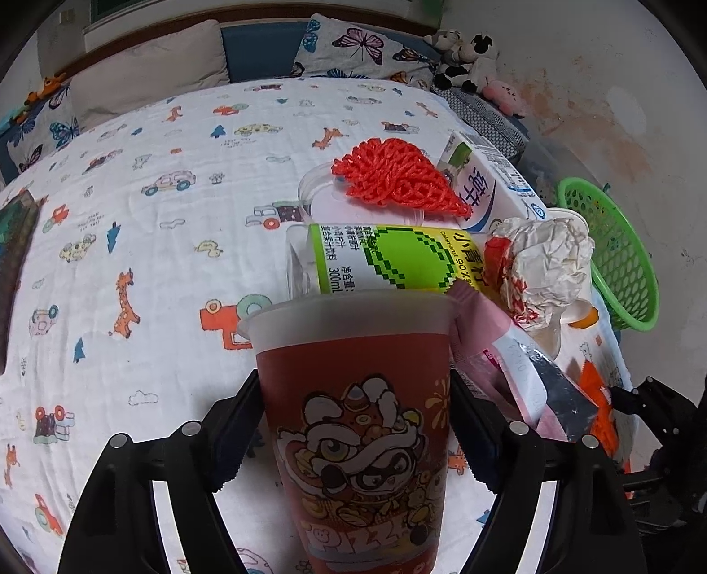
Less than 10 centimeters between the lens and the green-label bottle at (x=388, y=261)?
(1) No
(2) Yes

(1) No

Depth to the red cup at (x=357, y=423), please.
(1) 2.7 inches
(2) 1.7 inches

(1) 2.7 inches

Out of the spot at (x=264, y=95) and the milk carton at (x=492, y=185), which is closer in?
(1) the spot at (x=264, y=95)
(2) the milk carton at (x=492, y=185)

(2) the milk carton at (x=492, y=185)

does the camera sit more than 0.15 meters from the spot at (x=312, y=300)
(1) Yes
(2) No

(2) No

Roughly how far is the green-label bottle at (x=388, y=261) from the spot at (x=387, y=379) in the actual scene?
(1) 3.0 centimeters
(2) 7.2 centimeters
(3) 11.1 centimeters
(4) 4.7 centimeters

(2) 7.2 centimeters

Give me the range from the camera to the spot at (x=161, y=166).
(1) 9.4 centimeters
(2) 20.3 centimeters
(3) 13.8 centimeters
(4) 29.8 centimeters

(2) 20.3 centimeters

